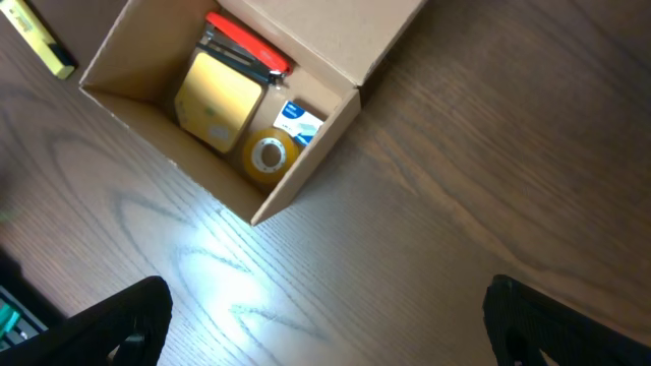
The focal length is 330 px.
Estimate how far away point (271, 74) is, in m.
0.332
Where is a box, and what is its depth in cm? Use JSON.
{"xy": [336, 35], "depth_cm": 23.7}
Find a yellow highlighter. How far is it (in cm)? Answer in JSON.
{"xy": [51, 56], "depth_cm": 36.7}
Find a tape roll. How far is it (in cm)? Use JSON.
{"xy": [272, 138], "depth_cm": 33.5}
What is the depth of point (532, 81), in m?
0.314
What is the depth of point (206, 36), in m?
0.344
